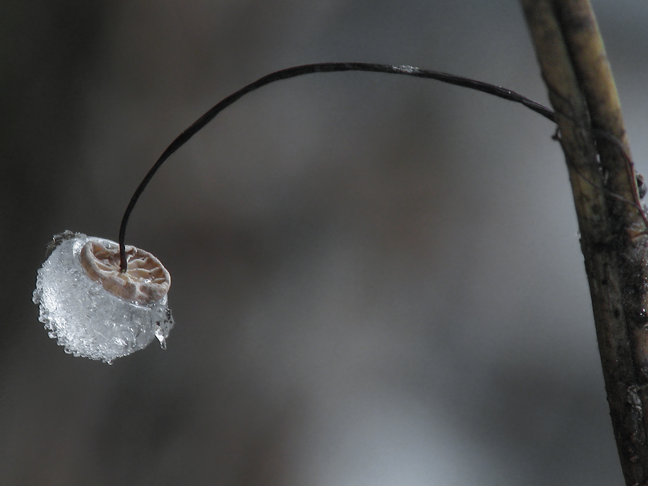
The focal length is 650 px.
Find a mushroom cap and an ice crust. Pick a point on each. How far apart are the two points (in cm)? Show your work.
Mushroom cap: pixel (129, 281), depth ≈ 5.5 cm
Ice crust: pixel (94, 308), depth ≈ 5.5 cm
Offset in the image plane ≈ 0.4 cm
Depth offset = 5.5 - 5.5 = 0.0 cm
Straight-line distance = √(offset in the image plane² + depth offset²) = √(0.4² + 0.0²) = 0.4 cm
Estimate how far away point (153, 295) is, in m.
0.06
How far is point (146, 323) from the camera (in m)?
0.06
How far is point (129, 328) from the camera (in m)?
0.06
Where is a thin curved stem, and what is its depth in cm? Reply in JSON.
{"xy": [317, 69], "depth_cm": 4.6}
